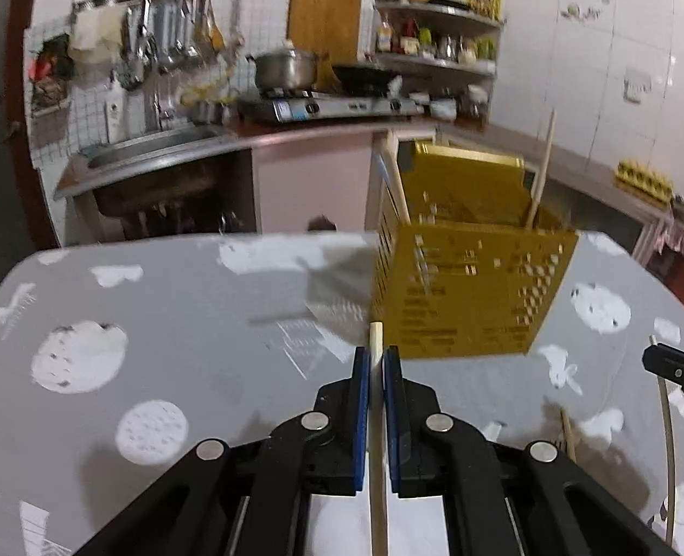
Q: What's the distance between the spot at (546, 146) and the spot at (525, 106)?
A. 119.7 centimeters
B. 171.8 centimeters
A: B
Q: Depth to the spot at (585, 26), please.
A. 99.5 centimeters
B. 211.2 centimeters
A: A
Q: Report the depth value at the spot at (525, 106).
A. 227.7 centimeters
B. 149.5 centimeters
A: B
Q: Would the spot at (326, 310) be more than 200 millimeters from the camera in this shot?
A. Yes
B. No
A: A
